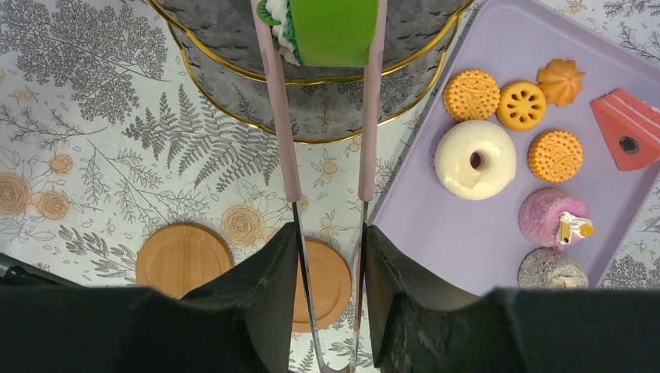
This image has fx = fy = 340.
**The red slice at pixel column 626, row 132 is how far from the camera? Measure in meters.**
The depth is 0.291 meters.

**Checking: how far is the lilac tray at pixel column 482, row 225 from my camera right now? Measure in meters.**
Maybe 0.319 meters.

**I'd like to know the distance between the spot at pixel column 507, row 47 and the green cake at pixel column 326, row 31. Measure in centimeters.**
About 26.8 centimeters apart.

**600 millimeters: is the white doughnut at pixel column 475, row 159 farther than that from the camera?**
No.

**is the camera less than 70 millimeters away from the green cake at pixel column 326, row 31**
No.

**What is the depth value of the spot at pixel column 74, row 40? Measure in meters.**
Estimated at 0.298 meters.

